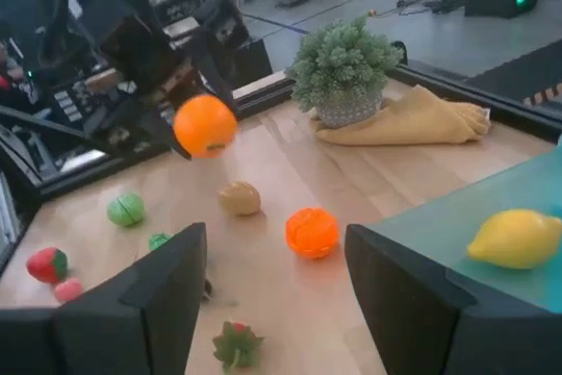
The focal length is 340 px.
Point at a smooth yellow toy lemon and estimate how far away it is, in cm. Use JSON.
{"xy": [518, 234], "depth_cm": 24.3}
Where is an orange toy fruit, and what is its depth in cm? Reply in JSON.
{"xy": [204, 121], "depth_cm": 27.9}
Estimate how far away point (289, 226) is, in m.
0.334
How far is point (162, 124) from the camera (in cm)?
32.2
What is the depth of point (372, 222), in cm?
35.1
